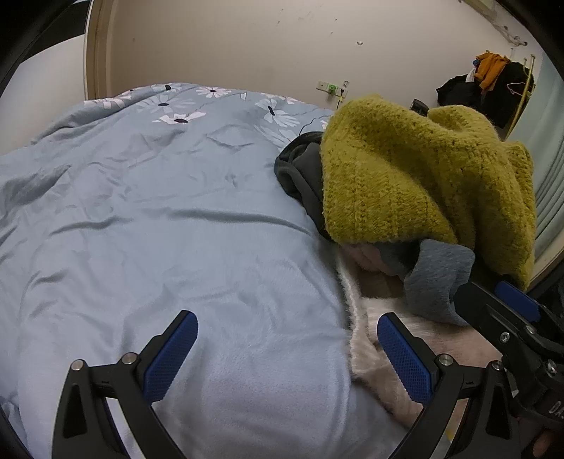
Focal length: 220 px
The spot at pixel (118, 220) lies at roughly 21.9 cm from the camera.
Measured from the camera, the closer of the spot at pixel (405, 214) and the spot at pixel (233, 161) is the spot at pixel (405, 214).
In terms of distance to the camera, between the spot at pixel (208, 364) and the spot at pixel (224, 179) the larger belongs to the spot at pixel (224, 179).
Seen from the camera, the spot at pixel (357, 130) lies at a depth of 18.6 cm.
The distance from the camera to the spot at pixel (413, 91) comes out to 120.4 cm.
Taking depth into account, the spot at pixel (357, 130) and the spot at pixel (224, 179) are 19.8 cm apart.
